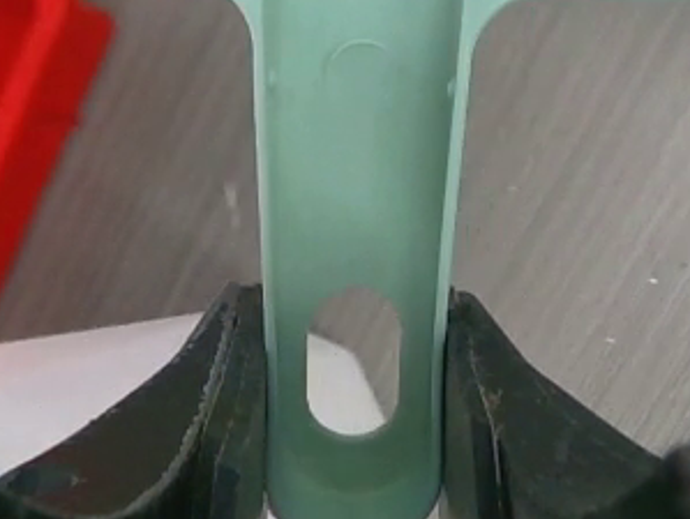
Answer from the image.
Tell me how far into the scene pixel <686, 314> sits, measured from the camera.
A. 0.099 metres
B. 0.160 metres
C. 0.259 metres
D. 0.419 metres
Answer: D
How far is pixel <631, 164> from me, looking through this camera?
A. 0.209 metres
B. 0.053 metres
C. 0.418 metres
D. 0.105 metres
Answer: C
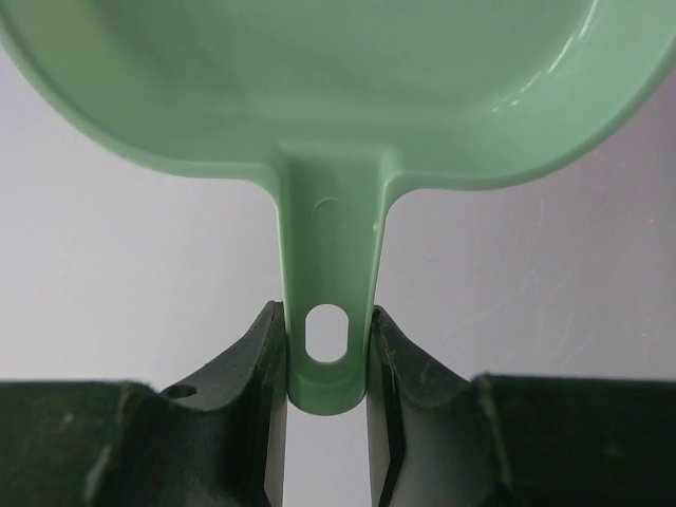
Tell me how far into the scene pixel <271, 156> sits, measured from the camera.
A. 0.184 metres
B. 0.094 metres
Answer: B
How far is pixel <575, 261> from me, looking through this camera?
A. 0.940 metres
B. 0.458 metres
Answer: B
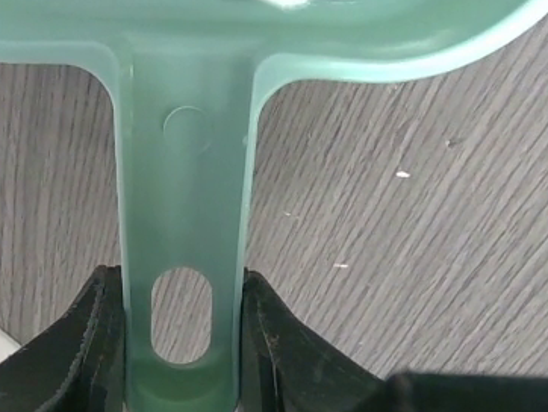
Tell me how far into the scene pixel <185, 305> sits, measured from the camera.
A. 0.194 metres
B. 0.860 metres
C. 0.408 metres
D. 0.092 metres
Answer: A
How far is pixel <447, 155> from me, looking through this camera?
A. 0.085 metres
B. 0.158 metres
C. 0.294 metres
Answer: B
